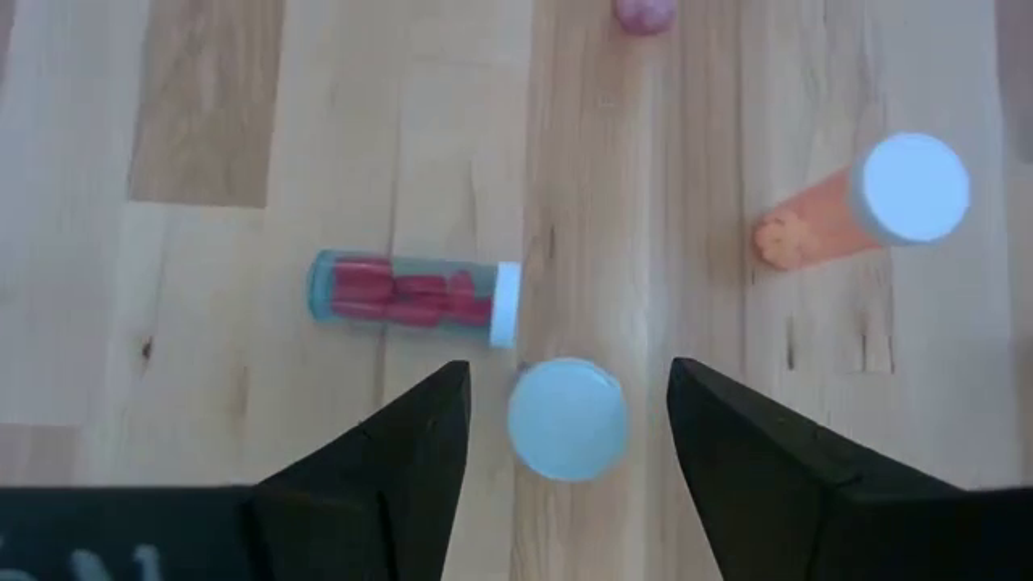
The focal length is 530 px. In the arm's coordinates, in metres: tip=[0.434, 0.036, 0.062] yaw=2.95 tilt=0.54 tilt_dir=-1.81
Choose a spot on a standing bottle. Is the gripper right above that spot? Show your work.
Standing bottle: pixel (565, 418)
Where the gripper would land: (570, 382)
Offset right in the picture ≈ 0.000 m
Offset up in the picture ≈ -0.008 m
Picture right, in the arm's axes = (cos(yaw), sin(yaw)) = (cos(2.95), sin(2.95)) = (-0.982, 0.190)
Picture up, in the arm's axes = (-sin(yaw), cos(yaw)) = (-0.190, -0.982)
Move = offset right × picture right + offset up × picture up = 0.000 × (-0.982, 0.190) + (-0.008) × (-0.190, -0.982) = (0.002, 0.008) m
New position = tip + move = (0.434, 0.036) + (0.002, 0.008) = (0.436, 0.044) m
Length of the move = √(0.002² + 0.008²) = 0.008 m
Lined up (within 0.02 m)? 0.008 < 0.02, so yes
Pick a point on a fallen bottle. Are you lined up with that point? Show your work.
Fallen bottle: pixel (415, 294)
Where the gripper would land: (570, 382)
Offset right in the picture ≈ -0.042 m
Offset up in the picture ≈ 0.028 m
Picture right, in the arm's axes = (cos(yaw), sin(yaw)) = (cos(2.95), sin(2.95)) = (-0.982, 0.190)
Picture up, in the arm's axes = (-sin(yaw), cos(yaw)) = (-0.190, -0.982)
Move = offset right × picture right + offset up × picture up = -0.042 × (-0.982, 0.190) + 0.028 × (-0.190, -0.982) = (0.036, -0.035) m
New position = tip + move = (0.434, 0.036) + (0.036, -0.035) = (0.470, 0.001) m
Length of the move = √(0.036² + (-0.035)²) = 0.050 m
Lined up (within 0.02 m)? 0.050 ≥ 0.02, so no
